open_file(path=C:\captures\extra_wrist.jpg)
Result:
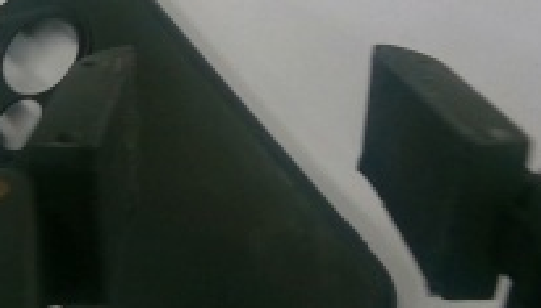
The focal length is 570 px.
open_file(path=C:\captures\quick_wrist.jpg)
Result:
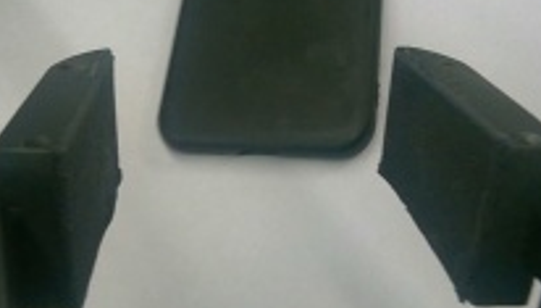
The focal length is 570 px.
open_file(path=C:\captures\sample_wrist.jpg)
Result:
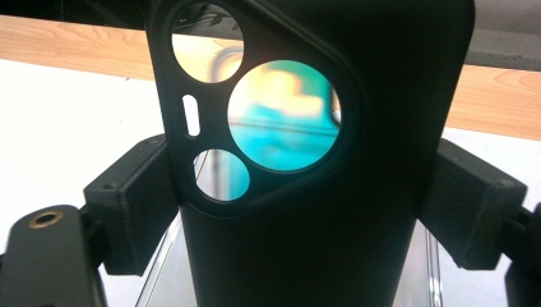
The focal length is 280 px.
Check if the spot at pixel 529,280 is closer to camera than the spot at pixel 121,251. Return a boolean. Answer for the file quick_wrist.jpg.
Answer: True
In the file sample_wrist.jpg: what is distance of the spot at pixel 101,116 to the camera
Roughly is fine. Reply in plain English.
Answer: Maybe 25 centimeters.
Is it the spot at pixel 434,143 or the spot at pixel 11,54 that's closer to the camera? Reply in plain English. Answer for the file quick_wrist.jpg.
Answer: The spot at pixel 434,143 is in front.
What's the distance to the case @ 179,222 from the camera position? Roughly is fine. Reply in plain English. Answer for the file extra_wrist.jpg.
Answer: I'd say 16 centimeters.
